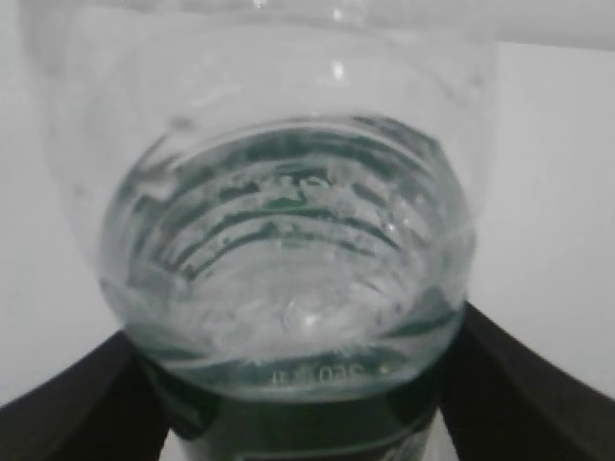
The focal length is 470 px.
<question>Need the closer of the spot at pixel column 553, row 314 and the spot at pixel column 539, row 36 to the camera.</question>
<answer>the spot at pixel column 553, row 314</answer>
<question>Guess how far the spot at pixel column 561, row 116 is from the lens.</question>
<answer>266 mm</answer>
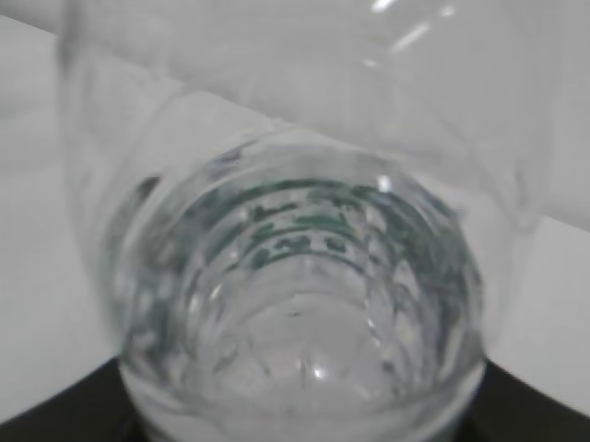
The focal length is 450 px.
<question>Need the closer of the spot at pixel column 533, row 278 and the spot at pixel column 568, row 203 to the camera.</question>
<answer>the spot at pixel column 533, row 278</answer>
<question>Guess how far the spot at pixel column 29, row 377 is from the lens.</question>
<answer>203 mm</answer>
